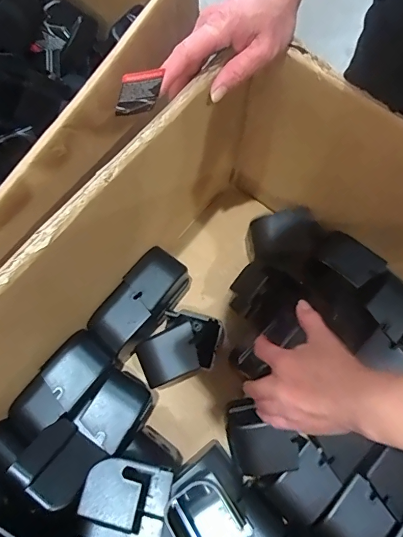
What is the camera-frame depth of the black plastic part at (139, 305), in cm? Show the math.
Opposite edges: (176, 259), (103, 345)
Actual size parallel to the image plane ≈ 13.9 cm
Apparent size = √((176 − 103)² + (345 − 259)²) = 113 px
Focal length ≈ 400 px
Depth = focal length × actual size / apparent size = 400 × 13.9 / 113 = 49.2 cm
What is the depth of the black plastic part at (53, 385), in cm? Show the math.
Opposite edges: (99, 344), (19, 432)
Actual size parallel to the image plane ≈ 13.2 cm
Apparent size = √((99 − 19)² + (432 − 344)²) = 119 px
Depth = focal length × actual size / apparent size = 400 × 13.2 / 119 = 44.4 cm
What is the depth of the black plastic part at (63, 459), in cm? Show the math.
Opposite edges: (84, 435), (29, 496)
Actual size parallel to the image plane ≈ 8.1 cm
Apparent size = √((84 − 29)² + (496 − 435)²) = 82 px
Depth = focal length × actual size / apparent size = 400 × 8.1 / 82 = 39.5 cm
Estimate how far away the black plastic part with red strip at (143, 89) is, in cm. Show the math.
Opposite edges: (116, 114), (164, 69)
Actual size parallel to the image plane ≈ 5.2 cm
Apparent size = √((164 − 116)² + (114 − 69)²) = 66 px
Depth = focal length × actual size / apparent size = 400 × 5.2 / 66 = 31.5 cm
